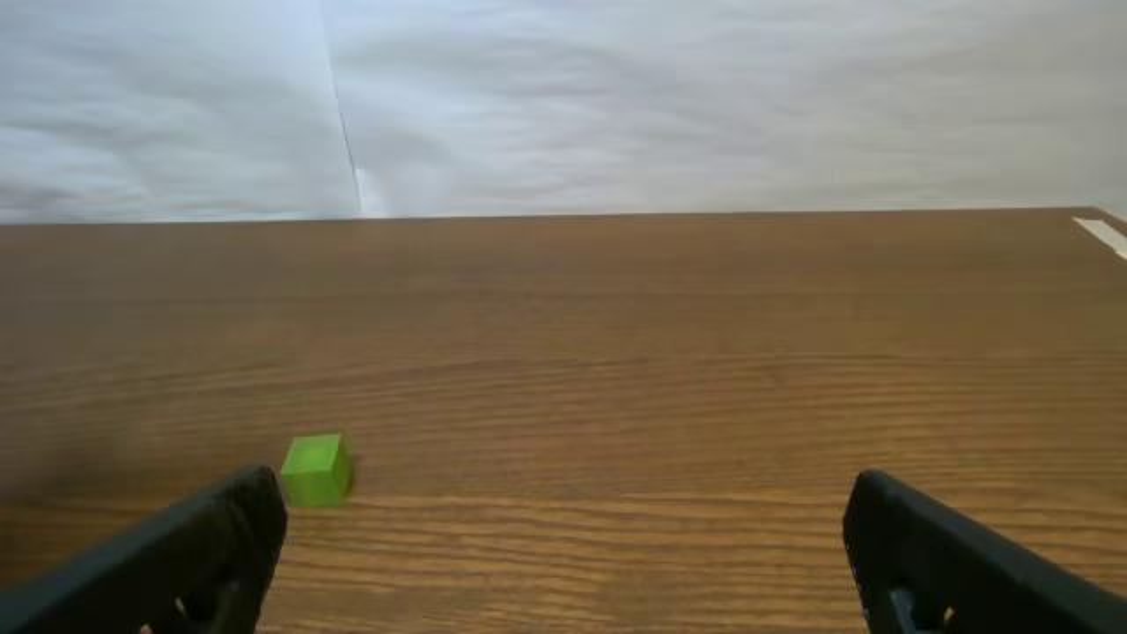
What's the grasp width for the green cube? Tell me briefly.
Roughly 3.5cm.
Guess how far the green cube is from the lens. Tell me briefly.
29.7cm or so.
